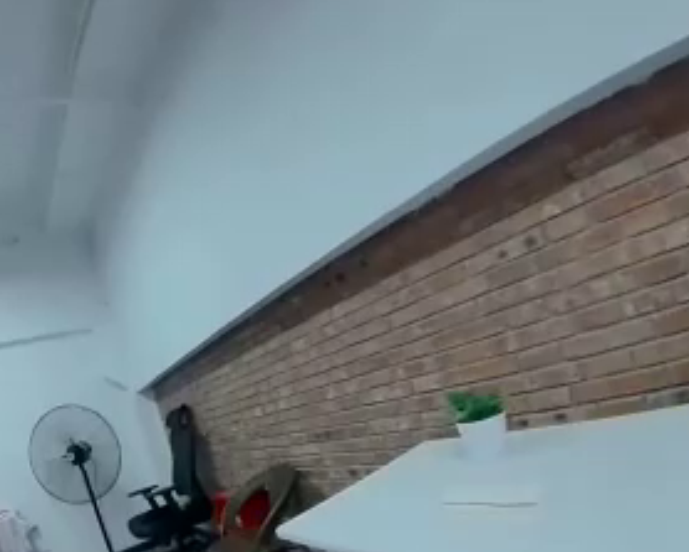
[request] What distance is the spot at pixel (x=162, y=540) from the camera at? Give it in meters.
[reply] 1.854 m
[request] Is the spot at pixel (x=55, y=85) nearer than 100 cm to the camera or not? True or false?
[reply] false
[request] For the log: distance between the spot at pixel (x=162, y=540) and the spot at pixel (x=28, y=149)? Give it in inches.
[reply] 119.5 in
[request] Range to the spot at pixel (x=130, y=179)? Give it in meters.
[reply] 2.462 m
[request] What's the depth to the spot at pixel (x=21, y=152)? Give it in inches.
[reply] 85.4 in
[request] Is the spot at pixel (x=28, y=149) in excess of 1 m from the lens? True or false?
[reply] true
